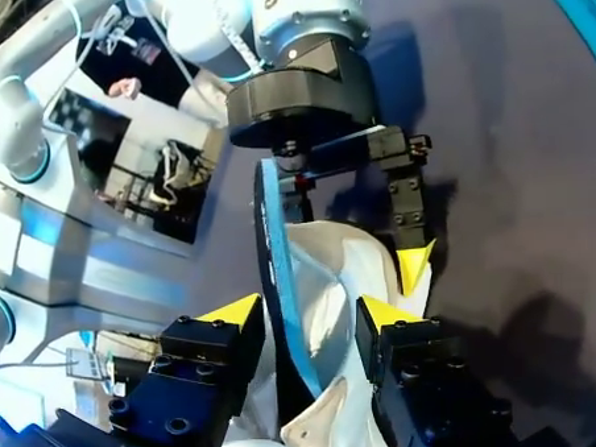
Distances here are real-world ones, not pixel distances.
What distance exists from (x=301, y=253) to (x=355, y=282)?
3.3 cm

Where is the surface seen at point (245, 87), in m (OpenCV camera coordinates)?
(-0.028, -0.070, 0.130)

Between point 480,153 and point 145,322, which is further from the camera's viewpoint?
point 145,322

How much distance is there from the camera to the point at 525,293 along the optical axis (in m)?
0.14

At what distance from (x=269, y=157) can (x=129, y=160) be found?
250.6cm

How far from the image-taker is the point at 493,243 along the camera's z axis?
0.535 ft

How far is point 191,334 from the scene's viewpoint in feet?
0.28

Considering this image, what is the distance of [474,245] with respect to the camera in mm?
174

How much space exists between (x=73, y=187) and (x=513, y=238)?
2.575 feet

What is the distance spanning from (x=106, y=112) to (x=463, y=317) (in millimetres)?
2917

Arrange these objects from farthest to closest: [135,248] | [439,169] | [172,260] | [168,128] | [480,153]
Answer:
[168,128] > [172,260] > [135,248] > [439,169] > [480,153]

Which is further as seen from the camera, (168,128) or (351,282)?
(168,128)

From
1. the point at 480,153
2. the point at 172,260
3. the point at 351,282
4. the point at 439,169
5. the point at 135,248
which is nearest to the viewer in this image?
the point at 351,282

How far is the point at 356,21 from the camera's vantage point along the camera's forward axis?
16.2 cm

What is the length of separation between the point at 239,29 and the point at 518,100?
0.27 meters

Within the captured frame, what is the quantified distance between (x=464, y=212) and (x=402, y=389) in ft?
0.54

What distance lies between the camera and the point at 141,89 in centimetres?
104.4

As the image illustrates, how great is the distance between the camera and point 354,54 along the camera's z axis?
168 millimetres

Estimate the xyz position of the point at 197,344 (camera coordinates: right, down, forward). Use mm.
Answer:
(-32, 40, 79)

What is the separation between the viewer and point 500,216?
0.16 meters

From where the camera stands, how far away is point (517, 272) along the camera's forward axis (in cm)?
14.4

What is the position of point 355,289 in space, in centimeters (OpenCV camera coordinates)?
(3.0, 3.6, 14.3)

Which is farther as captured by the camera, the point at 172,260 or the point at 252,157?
the point at 172,260
